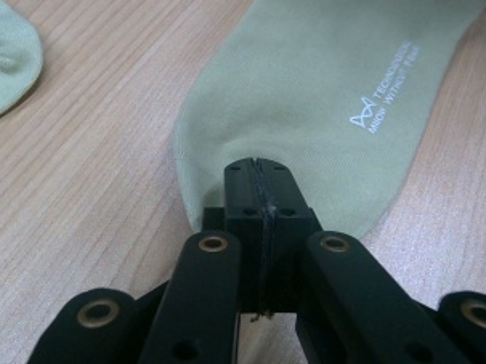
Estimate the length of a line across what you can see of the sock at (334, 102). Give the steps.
Actual size ≈ 7.9 cm
Edges: (222, 50), (417, 142)
Size in the image = √((417 − 222)² + (142 − 50)²) = 216 px
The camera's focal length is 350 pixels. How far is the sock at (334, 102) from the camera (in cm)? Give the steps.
Distance from the camera = focal length × actual size ÷ size in the image = 350 × 7.9 ÷ 216 = 12.8 cm
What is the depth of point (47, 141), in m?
0.128
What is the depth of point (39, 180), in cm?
12.1
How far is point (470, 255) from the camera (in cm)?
10.6
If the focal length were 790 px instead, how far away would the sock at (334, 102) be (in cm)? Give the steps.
Distance from the camera = focal length × actual size ÷ size in the image = 790 × 7.9 ÷ 216 = 28.9 cm
